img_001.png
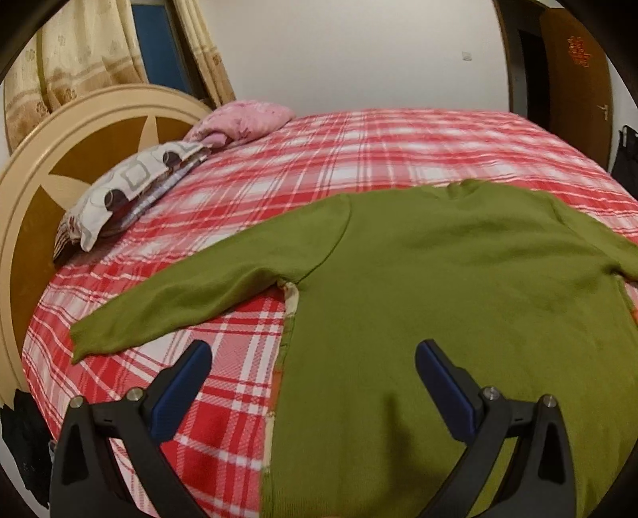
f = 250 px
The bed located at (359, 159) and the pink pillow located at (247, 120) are 70cm apart.
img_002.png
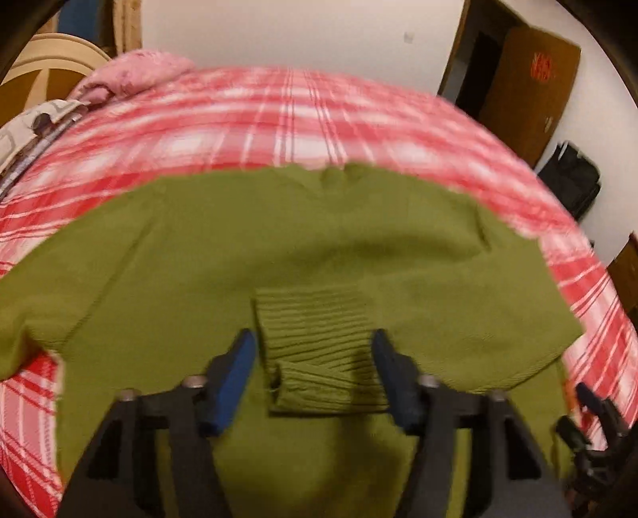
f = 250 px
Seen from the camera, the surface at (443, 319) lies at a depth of 14cm.
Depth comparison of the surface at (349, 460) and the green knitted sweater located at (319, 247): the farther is the green knitted sweater located at (319, 247).
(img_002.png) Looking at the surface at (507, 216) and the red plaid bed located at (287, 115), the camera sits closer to the surface at (507, 216).
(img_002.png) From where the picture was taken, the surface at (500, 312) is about 15cm away.
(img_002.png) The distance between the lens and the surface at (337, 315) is 14cm.
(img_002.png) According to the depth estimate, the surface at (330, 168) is 25cm from the camera.
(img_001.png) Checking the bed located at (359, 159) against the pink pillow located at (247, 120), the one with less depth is the bed.
